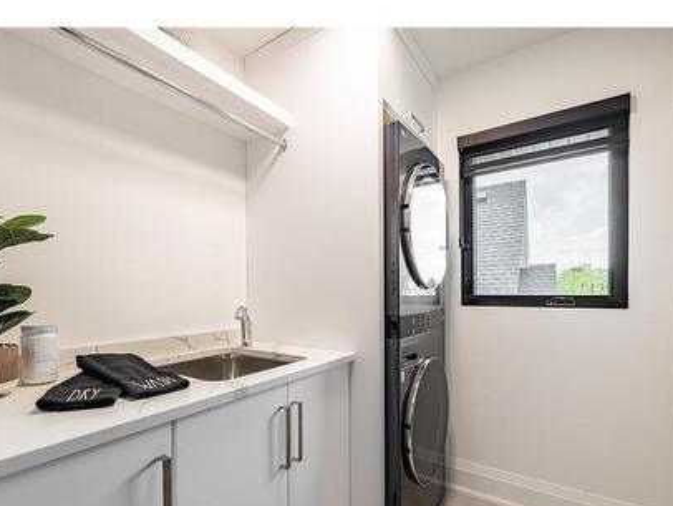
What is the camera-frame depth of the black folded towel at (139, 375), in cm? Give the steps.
Edges: (76, 356), (189, 384)
Actual span across the view ≈ 35.6 cm
Span in the image = √((189 - 76)² + (384 - 356)²) = 116 px
Focal length ≈ 350 px
Distance from the camera = focal length · actual span / span in the image = 350 · 35.6 / 116 = 107.4 cm
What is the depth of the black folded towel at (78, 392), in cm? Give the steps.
Edges: (35, 401), (120, 394)
Actual span across the view ≈ 22.2 cm
Span in the image = √((120 - 35)² + (401 - 394)²) = 85 px
Distance from the camera = focal length · actual span / span in the image = 350 · 22.2 / 85 = 91.4 cm
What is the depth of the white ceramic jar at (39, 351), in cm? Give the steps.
Edges: (39, 324), (39, 384)
Actual span across the view ≈ 19.6 cm
Span in the image = 384 - 324 = 60 px
Distance from the camera = focal length · actual span / span in the image = 350 · 19.6 / 60 = 114.3 cm
